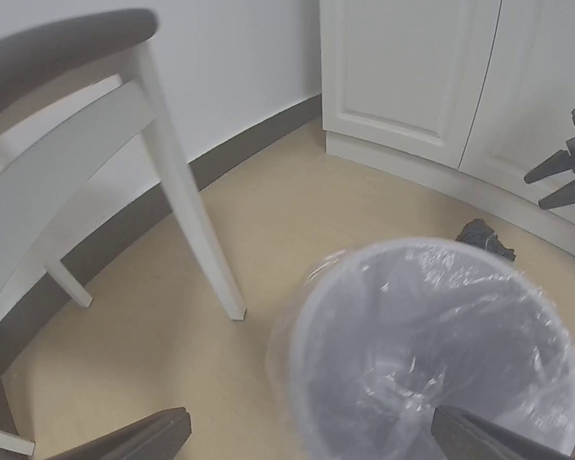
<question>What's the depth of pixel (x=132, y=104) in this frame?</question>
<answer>The range from the camera to pixel (x=132, y=104) is 19.7 cm.</answer>
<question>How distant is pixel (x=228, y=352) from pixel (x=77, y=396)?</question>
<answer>The straight-line distance between pixel (x=77, y=396) and pixel (x=228, y=352) is 30.8 cm.</answer>
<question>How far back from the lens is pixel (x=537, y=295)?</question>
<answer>Pixel (x=537, y=295) appears at a camera distance of 17.2 cm.</answer>
